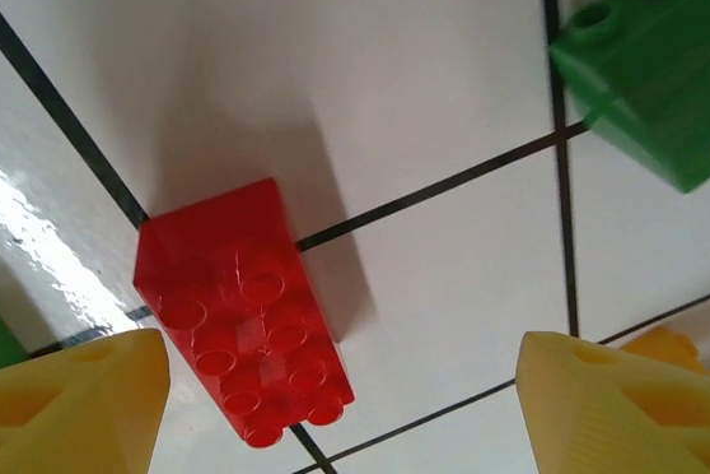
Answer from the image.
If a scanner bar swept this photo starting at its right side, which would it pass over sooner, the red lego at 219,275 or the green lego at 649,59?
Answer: the green lego
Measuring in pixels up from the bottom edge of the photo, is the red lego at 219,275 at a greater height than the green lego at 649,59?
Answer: no
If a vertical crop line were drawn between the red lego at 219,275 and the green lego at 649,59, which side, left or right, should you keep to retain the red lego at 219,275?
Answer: left
